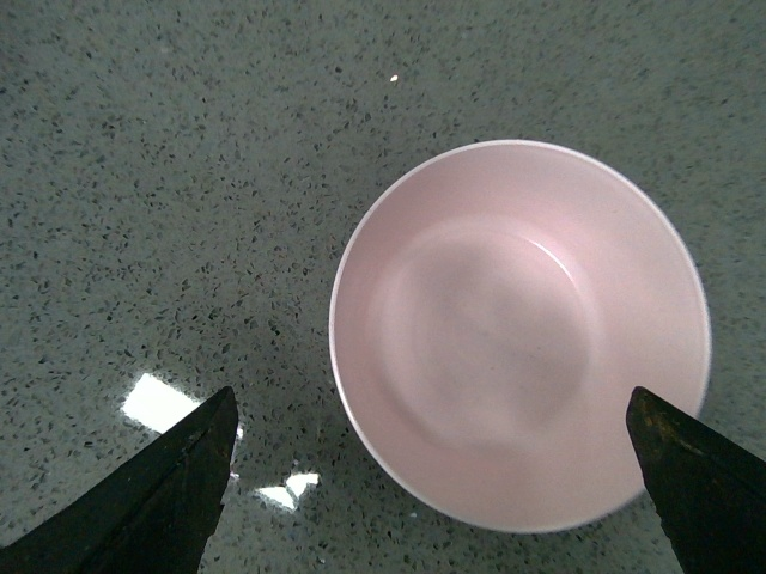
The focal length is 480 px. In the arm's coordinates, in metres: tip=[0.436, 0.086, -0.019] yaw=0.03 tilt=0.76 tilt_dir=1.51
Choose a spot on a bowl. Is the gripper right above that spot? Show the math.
Bowl: at (517, 287)
Going straight down, the gripper lands at: (387, 400)
Gap right in the picture: about 0.052 m
Gap up in the picture: about 0.045 m
Picture right, in the arm's axes = (cos(yaw), sin(yaw)) = (cos(0.03), sin(0.03)) = (1.000, 0.030)
Picture up, in the arm's axes = (-sin(yaw), cos(yaw)) = (-0.030, 1.000)
Move = gap right * picture right + gap up * picture up = 0.052 * (1.000, 0.030) + 0.045 * (-0.030, 1.000) = (0.051, 0.047) m
New position = tip + move = (0.436, 0.086) + (0.051, 0.047) = (0.487, 0.133) m
Length of the move = sqrt(0.051^2 + 0.047^2) = 0.069 m
Lined up (within 0.02 m)? 0.069 >= 0.02, so no
